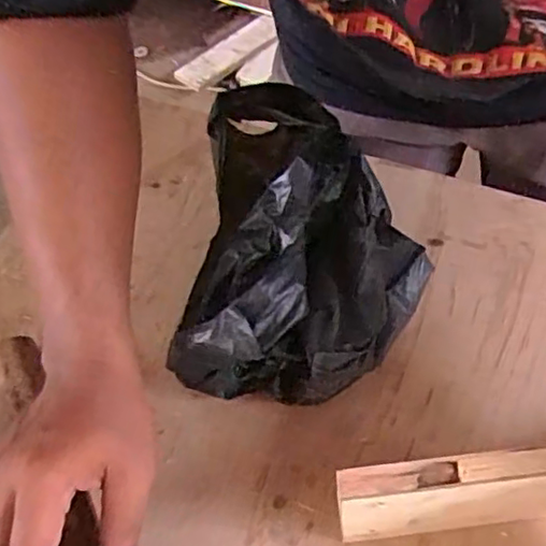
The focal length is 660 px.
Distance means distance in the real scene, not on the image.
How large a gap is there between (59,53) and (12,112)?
0.147ft

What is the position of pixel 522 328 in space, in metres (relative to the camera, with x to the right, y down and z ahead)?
(0.191, 0.042, 0.485)

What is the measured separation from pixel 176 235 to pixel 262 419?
19.3 cm

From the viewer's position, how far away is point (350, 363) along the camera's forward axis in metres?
0.438

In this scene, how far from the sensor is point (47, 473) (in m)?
0.348

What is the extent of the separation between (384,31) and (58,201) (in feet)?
0.716

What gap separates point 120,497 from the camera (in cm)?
37.1

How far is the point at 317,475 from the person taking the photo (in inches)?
16.99

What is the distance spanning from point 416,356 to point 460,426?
6.3 centimetres

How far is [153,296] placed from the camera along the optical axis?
0.549 metres

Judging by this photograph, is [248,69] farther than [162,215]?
Yes

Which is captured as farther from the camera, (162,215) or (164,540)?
(162,215)

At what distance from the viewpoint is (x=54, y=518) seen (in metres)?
0.347

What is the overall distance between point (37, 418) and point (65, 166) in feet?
0.498

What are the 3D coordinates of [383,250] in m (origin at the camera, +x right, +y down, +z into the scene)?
(0.081, -0.015, 0.475)

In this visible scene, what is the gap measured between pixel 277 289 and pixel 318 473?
0.418ft

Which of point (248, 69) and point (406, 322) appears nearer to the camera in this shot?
point (406, 322)

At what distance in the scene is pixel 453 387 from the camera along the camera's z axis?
0.460m

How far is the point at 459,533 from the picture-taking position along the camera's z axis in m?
0.396

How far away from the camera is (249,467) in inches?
17.42

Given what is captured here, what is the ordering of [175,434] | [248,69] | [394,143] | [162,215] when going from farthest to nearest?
[248,69] > [394,143] > [162,215] > [175,434]

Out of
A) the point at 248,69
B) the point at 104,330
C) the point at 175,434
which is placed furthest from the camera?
the point at 248,69

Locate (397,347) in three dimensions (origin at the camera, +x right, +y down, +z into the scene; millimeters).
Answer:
(94, 57, 484)
